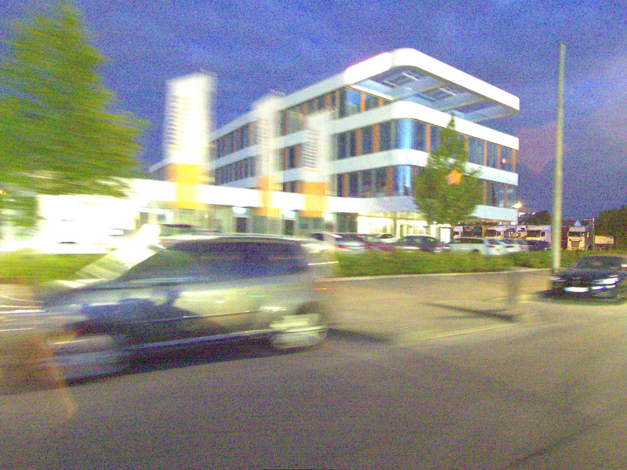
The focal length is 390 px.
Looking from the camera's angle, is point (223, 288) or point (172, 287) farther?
point (223, 288)

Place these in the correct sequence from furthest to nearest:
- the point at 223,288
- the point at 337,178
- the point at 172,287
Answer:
the point at 337,178, the point at 223,288, the point at 172,287

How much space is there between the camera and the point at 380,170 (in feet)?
104

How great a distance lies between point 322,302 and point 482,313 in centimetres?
460

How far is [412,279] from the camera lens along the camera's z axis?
50.3 feet

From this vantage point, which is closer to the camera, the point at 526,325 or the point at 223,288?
the point at 223,288

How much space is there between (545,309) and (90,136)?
14.3 meters

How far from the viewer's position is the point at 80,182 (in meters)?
11.3

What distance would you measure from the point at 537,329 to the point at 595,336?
2.99ft

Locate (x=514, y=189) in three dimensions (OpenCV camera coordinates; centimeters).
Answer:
(2047, -447, 4005)

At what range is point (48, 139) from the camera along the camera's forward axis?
1090cm

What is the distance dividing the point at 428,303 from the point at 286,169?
32244 mm

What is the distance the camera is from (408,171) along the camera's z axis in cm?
3041

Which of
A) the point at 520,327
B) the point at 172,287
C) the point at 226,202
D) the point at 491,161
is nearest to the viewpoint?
the point at 172,287

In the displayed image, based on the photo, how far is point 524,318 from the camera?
8087mm

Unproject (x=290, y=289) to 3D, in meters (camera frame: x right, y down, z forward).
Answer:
(-0.33, 0.74, 5.42)

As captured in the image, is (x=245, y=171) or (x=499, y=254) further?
(x=245, y=171)

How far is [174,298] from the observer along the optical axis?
4.55 m

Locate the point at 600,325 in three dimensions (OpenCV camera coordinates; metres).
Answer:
(5.89, 1.79, 8.10)

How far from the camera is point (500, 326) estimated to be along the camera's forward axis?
7695 mm

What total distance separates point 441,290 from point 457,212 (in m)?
12.2

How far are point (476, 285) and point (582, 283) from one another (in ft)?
12.5

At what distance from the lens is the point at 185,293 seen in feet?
15.1
